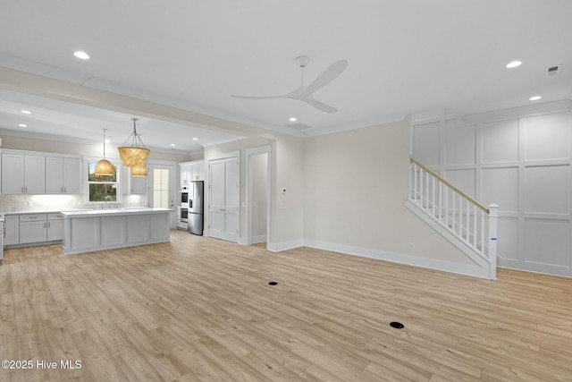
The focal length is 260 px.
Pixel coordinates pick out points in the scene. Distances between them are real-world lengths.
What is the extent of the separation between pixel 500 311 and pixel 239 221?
18.0 ft

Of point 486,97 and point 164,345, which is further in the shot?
point 486,97

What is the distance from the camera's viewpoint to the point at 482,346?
7.80 feet

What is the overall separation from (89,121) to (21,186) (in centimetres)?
302

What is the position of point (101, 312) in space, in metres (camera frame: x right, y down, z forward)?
(-2.09, 1.38, 3.00)

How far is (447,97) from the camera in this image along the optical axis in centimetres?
414

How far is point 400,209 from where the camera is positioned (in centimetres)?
513

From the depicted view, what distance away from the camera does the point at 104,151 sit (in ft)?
25.7

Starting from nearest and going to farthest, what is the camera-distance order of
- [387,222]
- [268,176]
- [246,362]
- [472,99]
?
[246,362], [472,99], [387,222], [268,176]

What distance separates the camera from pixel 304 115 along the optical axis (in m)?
5.17

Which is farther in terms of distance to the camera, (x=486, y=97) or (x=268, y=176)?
(x=268, y=176)

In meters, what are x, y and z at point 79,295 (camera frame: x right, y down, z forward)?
(-2.71, 1.38, 3.48)

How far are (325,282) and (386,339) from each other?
1608 mm

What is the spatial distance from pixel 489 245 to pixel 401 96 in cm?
273

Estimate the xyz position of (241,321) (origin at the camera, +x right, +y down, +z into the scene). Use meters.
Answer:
(-0.47, 1.40, 2.83)

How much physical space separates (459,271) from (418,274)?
69cm

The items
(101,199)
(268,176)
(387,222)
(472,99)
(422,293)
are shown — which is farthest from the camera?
(101,199)

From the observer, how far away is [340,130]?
600cm

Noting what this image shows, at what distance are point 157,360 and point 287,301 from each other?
161 centimetres

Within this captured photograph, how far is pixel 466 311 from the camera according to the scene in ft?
10.0

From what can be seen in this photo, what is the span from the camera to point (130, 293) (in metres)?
3.56

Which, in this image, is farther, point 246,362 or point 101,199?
point 101,199

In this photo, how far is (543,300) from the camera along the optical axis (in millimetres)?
3410
